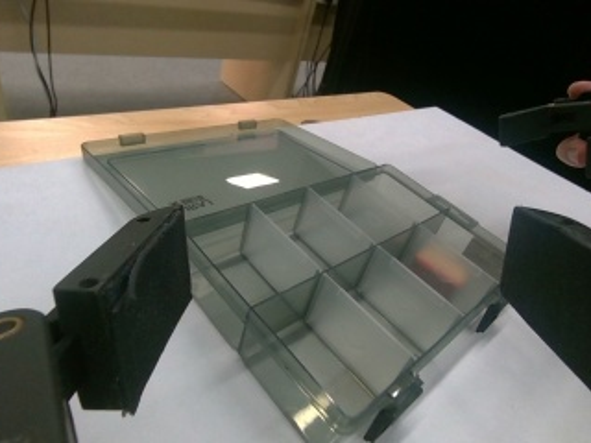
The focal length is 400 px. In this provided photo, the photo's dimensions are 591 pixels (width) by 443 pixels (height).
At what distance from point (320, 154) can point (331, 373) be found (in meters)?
0.226

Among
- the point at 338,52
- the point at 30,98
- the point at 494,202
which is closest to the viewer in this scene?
the point at 494,202

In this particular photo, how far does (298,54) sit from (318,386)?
74.17 inches

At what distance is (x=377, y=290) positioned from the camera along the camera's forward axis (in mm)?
250

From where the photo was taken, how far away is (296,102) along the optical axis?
569 millimetres

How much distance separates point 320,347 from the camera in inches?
8.82

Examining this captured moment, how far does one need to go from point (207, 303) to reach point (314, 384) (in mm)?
83

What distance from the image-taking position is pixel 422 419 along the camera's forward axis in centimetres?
20.6

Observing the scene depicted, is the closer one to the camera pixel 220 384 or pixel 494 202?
pixel 220 384

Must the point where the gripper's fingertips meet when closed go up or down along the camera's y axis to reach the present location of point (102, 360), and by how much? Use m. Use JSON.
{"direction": "down", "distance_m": 0.019}

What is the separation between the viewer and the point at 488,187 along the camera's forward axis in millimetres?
454

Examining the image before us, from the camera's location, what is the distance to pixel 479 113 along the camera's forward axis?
3.831ft

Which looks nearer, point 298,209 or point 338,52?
point 298,209

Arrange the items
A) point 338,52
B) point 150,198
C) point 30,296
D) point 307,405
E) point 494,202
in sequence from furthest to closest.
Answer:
point 338,52 > point 494,202 > point 150,198 > point 30,296 > point 307,405

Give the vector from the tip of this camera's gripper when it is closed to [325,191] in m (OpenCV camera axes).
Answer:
(0.010, -0.024, 0.182)

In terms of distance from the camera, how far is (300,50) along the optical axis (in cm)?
183.8

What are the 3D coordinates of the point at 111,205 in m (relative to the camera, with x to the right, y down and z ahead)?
(-0.125, -0.011, 0.275)

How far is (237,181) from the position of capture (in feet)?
1.076

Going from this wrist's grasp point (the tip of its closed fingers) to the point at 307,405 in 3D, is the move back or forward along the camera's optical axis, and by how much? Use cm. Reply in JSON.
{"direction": "forward", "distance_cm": 6.3}

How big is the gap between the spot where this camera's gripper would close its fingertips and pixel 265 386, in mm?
118

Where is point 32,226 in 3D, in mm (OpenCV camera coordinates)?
(-158, 3, 242)

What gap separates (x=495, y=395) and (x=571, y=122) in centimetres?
20.3

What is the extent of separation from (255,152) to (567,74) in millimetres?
987

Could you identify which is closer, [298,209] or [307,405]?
[307,405]

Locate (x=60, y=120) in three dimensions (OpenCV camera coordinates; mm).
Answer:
(-221, -94, 379)

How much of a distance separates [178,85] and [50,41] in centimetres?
90.5

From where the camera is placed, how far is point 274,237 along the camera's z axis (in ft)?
0.770
